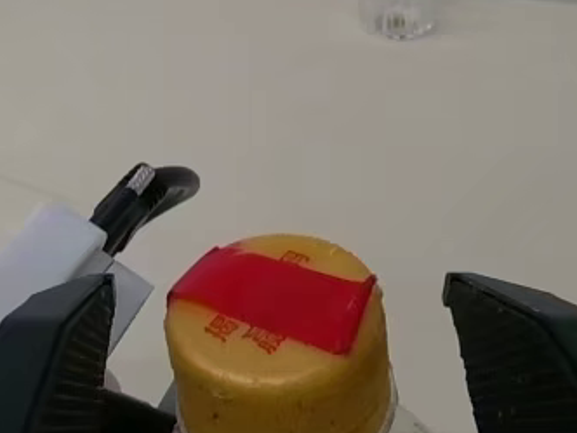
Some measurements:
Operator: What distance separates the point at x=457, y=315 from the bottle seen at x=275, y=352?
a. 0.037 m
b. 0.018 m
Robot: a. 0.037 m
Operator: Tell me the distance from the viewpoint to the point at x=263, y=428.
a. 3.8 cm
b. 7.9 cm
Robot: b. 7.9 cm
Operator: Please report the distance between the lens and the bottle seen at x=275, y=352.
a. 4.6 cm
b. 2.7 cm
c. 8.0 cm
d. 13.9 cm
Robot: c. 8.0 cm
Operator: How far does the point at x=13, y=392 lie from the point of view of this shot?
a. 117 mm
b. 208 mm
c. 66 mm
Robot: c. 66 mm
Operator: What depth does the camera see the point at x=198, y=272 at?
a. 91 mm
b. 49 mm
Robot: a. 91 mm
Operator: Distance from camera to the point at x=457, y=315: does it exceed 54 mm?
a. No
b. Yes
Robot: b. Yes
